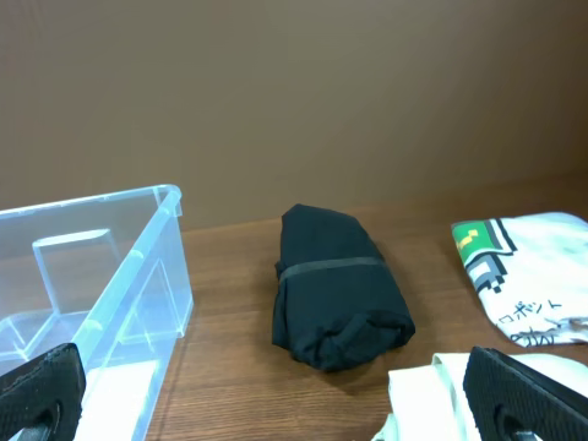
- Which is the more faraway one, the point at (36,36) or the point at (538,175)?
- the point at (538,175)
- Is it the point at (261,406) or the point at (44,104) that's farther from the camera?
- the point at (44,104)
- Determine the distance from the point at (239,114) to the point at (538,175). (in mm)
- 451 millimeters
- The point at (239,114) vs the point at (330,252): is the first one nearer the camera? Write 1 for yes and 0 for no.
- 0
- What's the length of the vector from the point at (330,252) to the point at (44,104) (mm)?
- 444 millimeters
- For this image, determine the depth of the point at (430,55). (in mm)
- 521 millimeters
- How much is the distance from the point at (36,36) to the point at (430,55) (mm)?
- 511 millimeters
